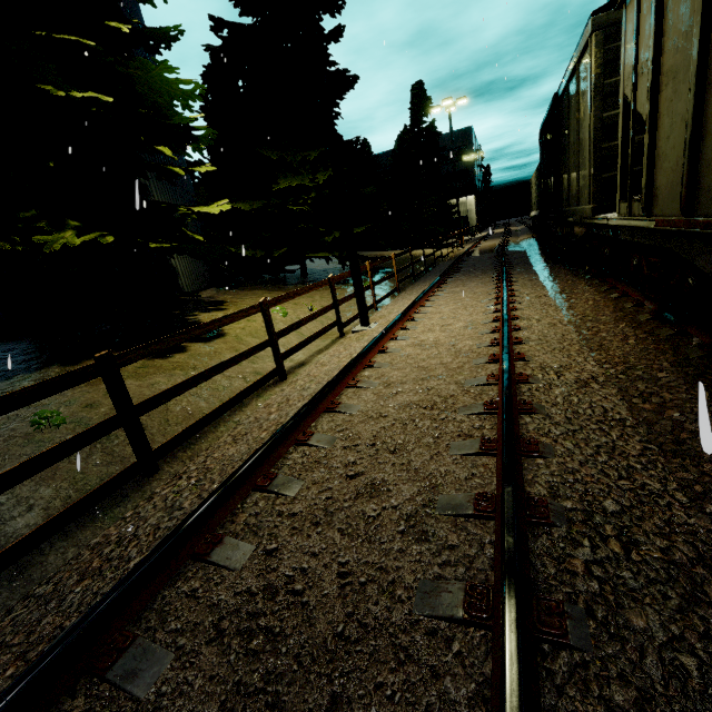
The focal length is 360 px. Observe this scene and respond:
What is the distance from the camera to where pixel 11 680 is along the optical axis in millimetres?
1866

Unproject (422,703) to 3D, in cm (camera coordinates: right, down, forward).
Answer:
(27, 143, 146)

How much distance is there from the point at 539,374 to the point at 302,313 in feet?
23.2

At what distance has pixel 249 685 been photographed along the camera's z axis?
165 centimetres

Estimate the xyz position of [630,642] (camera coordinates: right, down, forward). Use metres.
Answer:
(1.18, 1.23, 1.53)

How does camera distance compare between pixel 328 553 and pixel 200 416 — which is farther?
pixel 200 416

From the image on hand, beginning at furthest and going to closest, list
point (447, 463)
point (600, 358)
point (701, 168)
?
point (600, 358) > point (701, 168) > point (447, 463)

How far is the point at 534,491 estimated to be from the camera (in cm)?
243

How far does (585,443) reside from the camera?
287cm

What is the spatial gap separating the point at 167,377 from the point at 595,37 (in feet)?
31.1

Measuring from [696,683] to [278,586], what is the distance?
1937 mm

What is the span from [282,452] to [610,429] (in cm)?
293

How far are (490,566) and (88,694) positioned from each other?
2.11 meters

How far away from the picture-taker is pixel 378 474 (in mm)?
2953

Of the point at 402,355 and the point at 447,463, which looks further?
the point at 402,355

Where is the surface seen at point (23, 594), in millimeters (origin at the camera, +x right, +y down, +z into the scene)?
(-2463, 1770, 2641)

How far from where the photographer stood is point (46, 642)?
80.5 inches

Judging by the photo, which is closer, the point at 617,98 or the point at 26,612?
the point at 26,612

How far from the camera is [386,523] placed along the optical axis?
7.98 feet

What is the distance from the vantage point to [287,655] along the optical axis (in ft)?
5.71

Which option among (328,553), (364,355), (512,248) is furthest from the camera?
(512,248)

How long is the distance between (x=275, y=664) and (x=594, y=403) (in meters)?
3.39

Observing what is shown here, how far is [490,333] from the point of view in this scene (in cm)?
594
